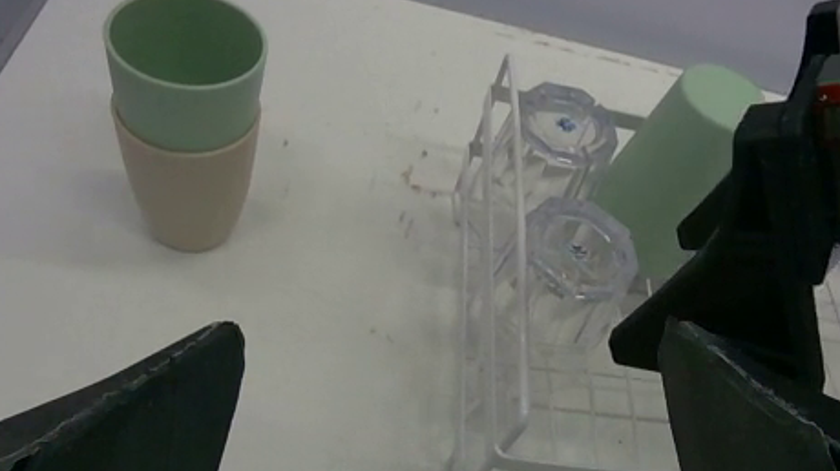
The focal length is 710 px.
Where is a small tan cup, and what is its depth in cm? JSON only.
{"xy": [190, 194], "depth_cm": 39.8}
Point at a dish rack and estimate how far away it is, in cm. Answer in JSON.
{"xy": [559, 431], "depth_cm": 45.3}
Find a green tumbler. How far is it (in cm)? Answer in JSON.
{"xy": [678, 157], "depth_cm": 42.6}
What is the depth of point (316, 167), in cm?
52.7
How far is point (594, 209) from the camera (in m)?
0.394
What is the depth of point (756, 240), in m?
0.213
